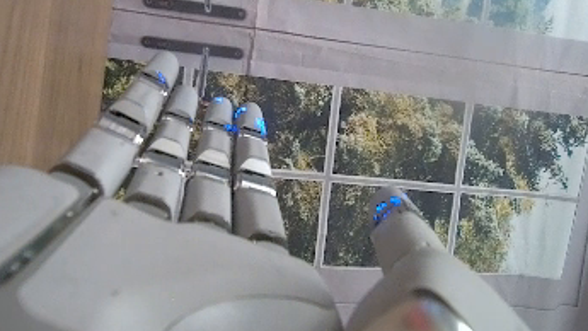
Checking the spot at (79, 98) against the spot at (345, 62), the farther from the camera turns out to be the spot at (345, 62).
Looking through the camera, the spot at (360, 248) is about 55.3 cm away.
The image puts the spot at (188, 69) at a depth of 46.1 cm.
Comparing the spot at (399, 140) with the spot at (265, 2), the nearer to the camera is the spot at (265, 2).
From where the picture was taken, the spot at (351, 121) is about 52.3 cm away.
From the spot at (360, 248) to the spot at (345, 62) it is 23.9 cm.
In the real scene, the spot at (351, 121) and the spot at (265, 2) are separated by 18.5 cm, point to point.
